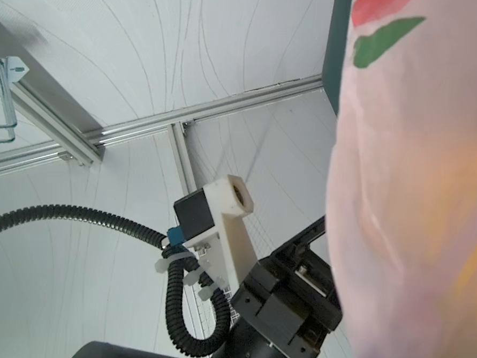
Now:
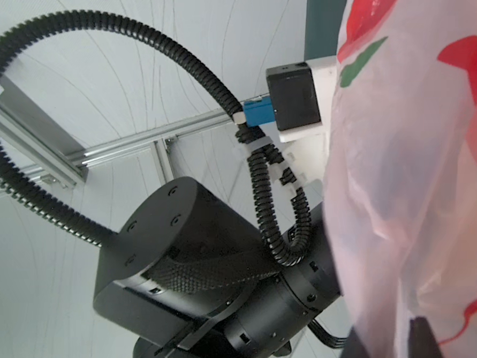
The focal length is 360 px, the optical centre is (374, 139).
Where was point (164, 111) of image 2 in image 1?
[183, 95]
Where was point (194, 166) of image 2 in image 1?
[210, 152]
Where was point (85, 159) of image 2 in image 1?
[103, 138]
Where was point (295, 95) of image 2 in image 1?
moved
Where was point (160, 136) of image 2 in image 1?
[178, 119]
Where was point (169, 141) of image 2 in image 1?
[186, 125]
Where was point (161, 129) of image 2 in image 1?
[179, 112]
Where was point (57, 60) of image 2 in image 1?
[82, 41]
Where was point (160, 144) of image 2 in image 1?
[177, 127]
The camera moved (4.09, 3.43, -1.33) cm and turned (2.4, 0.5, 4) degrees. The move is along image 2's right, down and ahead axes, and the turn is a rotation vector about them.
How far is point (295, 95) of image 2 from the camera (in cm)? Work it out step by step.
Same point in image 1: it moved, so can't triangulate
Depth ≈ 20.4 cm
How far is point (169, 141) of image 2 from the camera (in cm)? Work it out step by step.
Same point in image 1: (186, 125)
Lens distortion: small
Without the rotation = (186, 125) rotated by (-2.4, -0.5, -4) degrees = (182, 153)
Parallax in x = 182 - 169 = 13 px
Pixels from centre = 182 - 374 = -192 px
Depth = (focal length · move right - pixels from centre · move ahead) / parallax = (360 · 4.09 - (-192) · (-1.33)) / 13 = (1472.4 - 255.36) / 13 = 1217.04 / 13 = 93.6 cm
